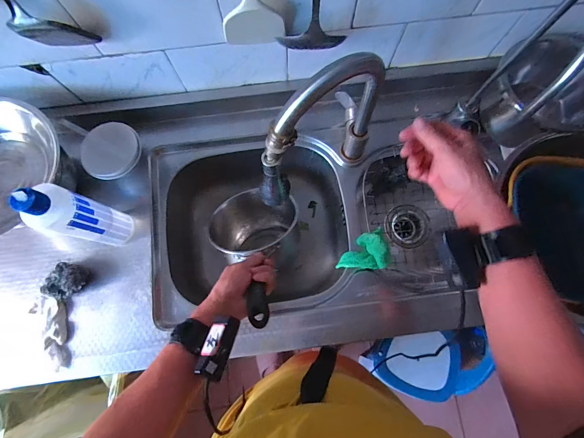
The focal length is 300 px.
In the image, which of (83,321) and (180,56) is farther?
(83,321)

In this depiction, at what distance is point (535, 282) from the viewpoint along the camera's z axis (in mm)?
311

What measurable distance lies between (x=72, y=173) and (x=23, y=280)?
22.1 centimetres

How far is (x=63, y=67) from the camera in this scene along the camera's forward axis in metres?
0.49

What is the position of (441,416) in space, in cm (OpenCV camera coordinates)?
(58.5, 77.2, 118.6)

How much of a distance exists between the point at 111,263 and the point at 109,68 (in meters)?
0.34

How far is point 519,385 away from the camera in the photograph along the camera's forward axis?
307mm

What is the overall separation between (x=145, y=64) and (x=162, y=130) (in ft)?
0.50

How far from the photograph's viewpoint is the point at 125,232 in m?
0.55

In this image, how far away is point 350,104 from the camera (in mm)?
569

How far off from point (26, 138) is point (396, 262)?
0.73 m

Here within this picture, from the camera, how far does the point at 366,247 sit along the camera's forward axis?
57.6 cm

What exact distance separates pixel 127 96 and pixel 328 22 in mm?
398

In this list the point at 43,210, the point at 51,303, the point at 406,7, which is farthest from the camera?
the point at 51,303

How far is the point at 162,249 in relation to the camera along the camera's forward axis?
1.944 feet

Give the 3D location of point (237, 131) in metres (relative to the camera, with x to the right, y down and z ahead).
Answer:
(-0.120, -0.191, 0.663)

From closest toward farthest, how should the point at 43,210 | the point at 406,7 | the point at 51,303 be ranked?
the point at 43,210 < the point at 406,7 < the point at 51,303

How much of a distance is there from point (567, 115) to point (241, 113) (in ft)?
2.04

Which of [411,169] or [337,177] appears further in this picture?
[337,177]

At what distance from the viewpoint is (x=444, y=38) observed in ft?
1.74

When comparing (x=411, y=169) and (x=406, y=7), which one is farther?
(x=406, y=7)

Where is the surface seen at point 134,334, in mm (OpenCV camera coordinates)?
(-281, 207, 543)

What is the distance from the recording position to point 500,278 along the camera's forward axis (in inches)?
12.94
